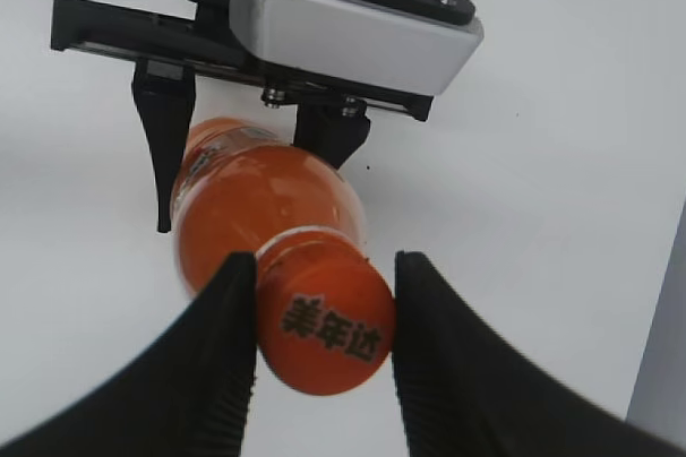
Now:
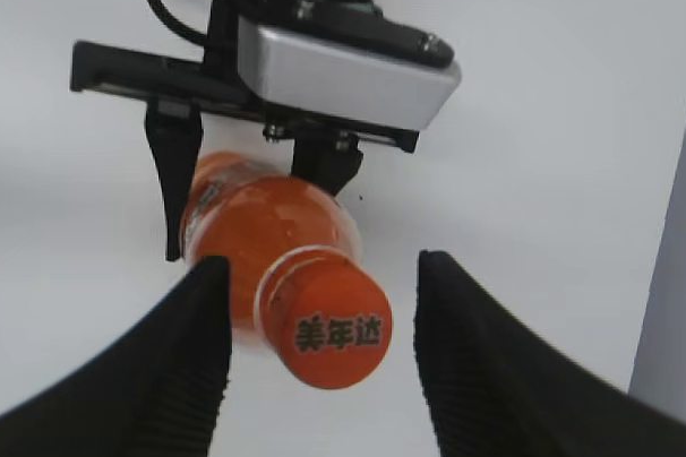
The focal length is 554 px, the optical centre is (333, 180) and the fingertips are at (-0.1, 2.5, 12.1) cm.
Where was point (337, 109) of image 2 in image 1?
[343, 71]
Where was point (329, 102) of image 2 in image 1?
[333, 62]
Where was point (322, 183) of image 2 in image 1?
[324, 154]
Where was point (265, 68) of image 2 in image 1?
[260, 22]
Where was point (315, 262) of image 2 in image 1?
[311, 246]
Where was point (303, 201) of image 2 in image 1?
[302, 174]
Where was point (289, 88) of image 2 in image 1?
[287, 45]
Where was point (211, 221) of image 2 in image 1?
[198, 192]
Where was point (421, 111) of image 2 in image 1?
[437, 73]
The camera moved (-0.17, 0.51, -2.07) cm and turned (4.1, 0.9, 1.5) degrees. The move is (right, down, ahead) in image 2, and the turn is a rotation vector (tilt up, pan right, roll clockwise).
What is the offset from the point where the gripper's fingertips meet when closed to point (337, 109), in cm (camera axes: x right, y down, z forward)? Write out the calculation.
Same point in image 1: (343, 71)
Lens distortion: small
With the camera's turn undone = (343, 71) rotated by (-4.1, -0.9, -1.5) degrees = (332, 112)
Parallax in x = 332 - 337 = -5 px, too small to triangulate
Depth by eye ~ 18.4 cm
Right of the camera = (x - centre x) * depth / focal length = (337 - 333) * 18.4 / 554 = 0.1 cm
Down from the camera = (y - centre y) * depth / focal length = (109 - 180) * 18.4 / 554 = -2.4 cm
Offset = (right, down, depth) - fingertips = (0.1, -2.4, 18.4) - (-0.1, 2.5, 12.1) = (0.2, -4.9, 6.3) cm
Would closing now pinch that exact spot? no
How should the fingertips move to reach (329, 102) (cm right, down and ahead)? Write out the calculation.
Same point in image 1: (333, 62)
Lens distortion: small
With the camera's turn undone = (333, 62) rotated by (-4.1, -0.9, -1.5) degrees = (322, 103)
Parallax in x = 322 - 329 = -7 px, too small to triangulate
Depth by eye ~ 18.2 cm
Right of the camera = (x - centre x) * depth / focal length = (329 - 333) * 18.2 / 554 = -0.1 cm
Down from the camera = (y - centre y) * depth / focal length = (102 - 180) * 18.2 / 554 = -2.6 cm
Offset = (right, down, depth) - fingertips = (-0.1, -2.6, 18.2) - (-0.1, 2.5, 12.1) = (0.0, -5.1, 6.1) cm
Would closing now pinch that exact spot? no
